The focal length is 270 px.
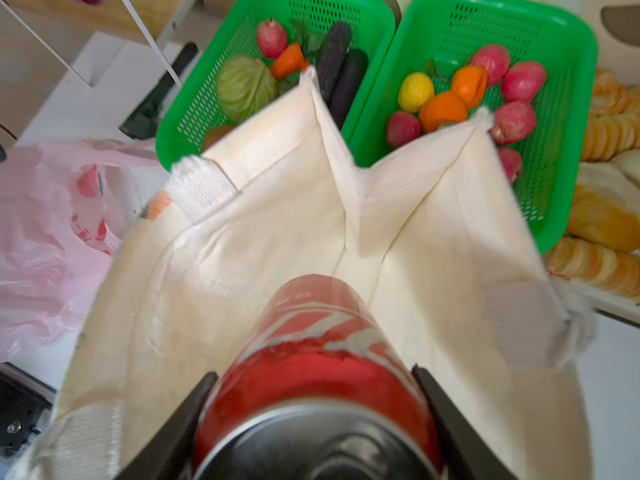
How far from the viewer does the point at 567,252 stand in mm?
371

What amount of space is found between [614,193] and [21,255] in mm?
806

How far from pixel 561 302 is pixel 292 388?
0.123 m

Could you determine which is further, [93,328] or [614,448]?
[614,448]

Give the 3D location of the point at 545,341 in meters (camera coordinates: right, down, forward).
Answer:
(0.101, 0.043, 0.124)

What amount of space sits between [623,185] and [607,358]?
21.2 centimetres

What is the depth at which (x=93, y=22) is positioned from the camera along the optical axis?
0.353 m

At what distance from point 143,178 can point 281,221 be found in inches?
14.41

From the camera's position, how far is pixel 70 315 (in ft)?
1.208

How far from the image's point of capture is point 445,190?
0.176 metres

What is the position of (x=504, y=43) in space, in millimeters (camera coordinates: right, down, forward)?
(301, -302, 441)

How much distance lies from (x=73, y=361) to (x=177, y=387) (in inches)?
2.89

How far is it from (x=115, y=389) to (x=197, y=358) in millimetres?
80

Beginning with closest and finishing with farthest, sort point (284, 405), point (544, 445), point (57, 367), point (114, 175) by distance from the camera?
point (284, 405), point (544, 445), point (57, 367), point (114, 175)

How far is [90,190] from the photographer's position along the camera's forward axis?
0.443m

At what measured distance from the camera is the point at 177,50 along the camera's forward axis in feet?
1.795

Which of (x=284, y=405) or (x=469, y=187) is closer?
(x=284, y=405)

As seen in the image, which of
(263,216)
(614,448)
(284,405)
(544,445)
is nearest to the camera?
(284,405)

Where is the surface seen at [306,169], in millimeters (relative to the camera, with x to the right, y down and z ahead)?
(-10, -50, 202)

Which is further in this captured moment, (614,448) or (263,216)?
(614,448)

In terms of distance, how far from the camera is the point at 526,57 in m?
0.441

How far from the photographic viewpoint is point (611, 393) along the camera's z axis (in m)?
0.352

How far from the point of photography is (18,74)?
1.761 ft
